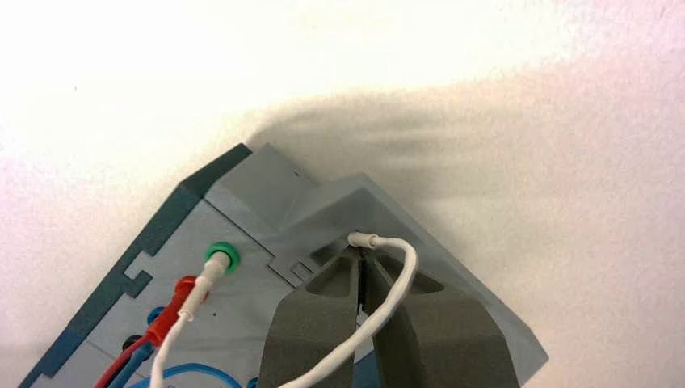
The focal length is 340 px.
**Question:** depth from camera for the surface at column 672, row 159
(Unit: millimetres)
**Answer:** 193 mm

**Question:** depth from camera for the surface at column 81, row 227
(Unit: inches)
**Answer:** 9.1 in

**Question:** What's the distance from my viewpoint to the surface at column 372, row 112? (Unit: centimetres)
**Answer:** 19.3 cm

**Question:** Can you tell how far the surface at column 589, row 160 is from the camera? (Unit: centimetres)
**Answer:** 19.6 cm

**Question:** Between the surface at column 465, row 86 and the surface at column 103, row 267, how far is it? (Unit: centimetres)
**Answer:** 26.6 cm

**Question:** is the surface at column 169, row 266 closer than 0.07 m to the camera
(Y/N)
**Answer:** N

